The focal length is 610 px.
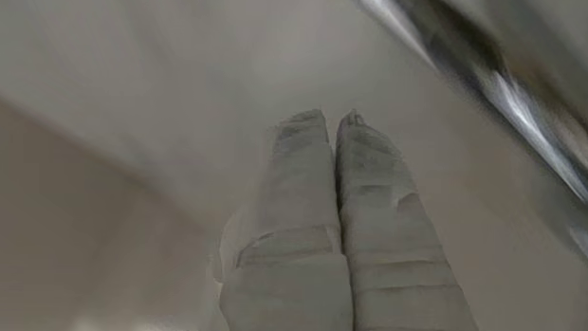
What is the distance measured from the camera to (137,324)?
492 mm

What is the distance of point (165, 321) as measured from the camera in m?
0.499

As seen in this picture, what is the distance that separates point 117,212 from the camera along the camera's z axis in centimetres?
49.6

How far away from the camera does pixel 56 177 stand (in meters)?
0.470

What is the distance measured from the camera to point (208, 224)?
0.529 meters

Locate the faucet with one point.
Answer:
[512, 105]

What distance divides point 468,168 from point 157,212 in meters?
0.294

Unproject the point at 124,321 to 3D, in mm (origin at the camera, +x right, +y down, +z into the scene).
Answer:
(-138, 126, 490)

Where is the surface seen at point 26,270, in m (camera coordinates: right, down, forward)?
(-0.202, 0.079, 0.449)

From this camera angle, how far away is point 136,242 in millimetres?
503

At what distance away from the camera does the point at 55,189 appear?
0.469m

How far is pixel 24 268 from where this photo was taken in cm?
44.9
